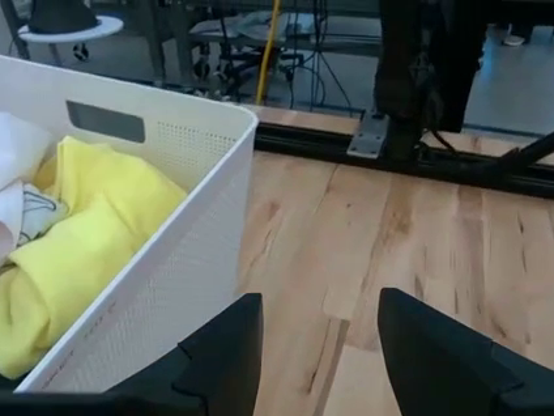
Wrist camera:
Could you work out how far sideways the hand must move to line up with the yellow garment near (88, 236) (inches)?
5.6 inches left
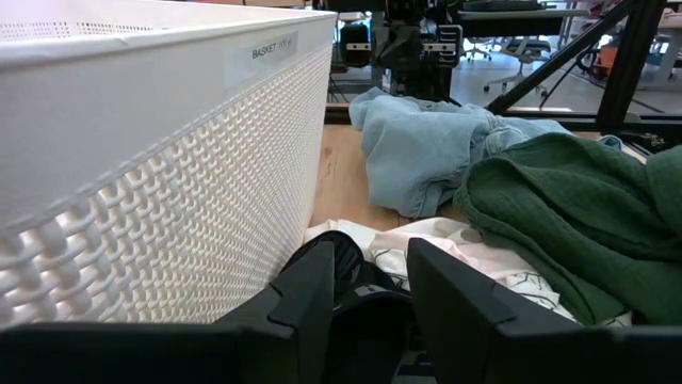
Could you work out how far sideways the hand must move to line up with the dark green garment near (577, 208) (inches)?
6.5 inches right
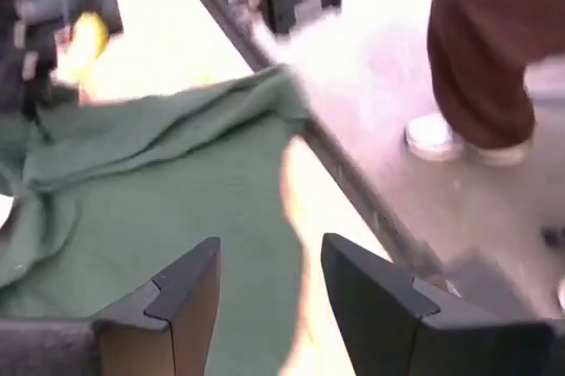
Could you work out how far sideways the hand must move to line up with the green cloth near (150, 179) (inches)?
3.4 inches left
